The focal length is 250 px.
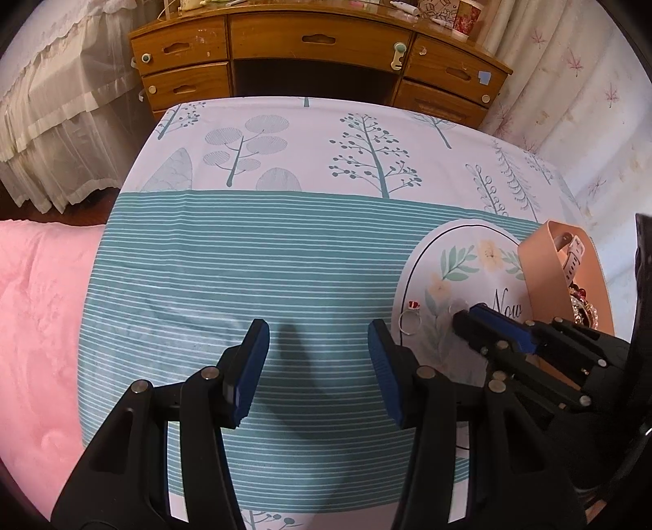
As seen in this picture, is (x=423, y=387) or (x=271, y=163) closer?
(x=423, y=387)

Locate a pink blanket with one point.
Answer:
[41,326]

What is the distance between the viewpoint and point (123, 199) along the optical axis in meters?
0.173

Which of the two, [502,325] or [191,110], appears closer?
[502,325]

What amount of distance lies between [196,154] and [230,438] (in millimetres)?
230

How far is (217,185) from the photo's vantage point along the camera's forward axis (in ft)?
0.612

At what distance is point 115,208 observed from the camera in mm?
167

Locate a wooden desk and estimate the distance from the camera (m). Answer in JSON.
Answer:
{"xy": [318, 41], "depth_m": 0.487}

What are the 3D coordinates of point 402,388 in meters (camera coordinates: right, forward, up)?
(0.027, 0.071, -0.044)

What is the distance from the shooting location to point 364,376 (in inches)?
5.39

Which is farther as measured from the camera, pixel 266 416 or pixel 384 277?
pixel 384 277

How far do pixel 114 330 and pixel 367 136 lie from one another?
0.922 feet

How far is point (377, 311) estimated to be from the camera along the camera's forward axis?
0.155m

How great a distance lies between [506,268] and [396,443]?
17.2cm

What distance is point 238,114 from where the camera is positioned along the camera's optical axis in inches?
9.11

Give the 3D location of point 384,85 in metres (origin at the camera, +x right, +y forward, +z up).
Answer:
(0.193, 0.603, 0.507)

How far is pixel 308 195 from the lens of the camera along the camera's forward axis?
19.0cm

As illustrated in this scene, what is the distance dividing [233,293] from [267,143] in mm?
141

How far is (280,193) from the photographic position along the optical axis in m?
0.188
